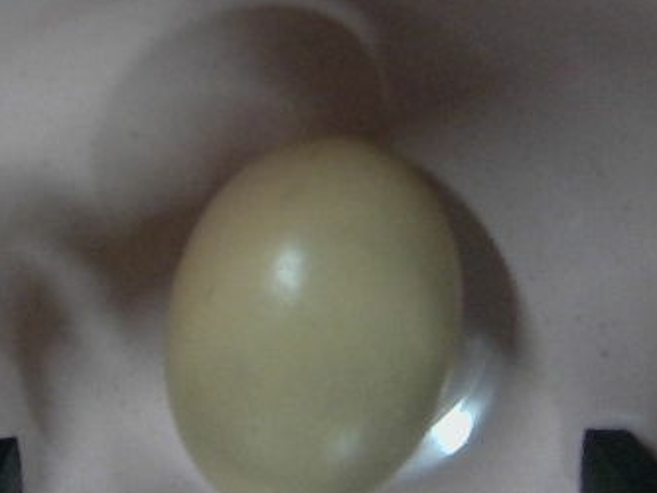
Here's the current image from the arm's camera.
Prompt: To look directly at the bowl located at (600, 48), should a person sharing the camera's viewpoint turn right or left?
Response: right

Prompt: Pushing the bowl located at (600, 48) leftward: does that bring it nearer the image centre?
Response: yes

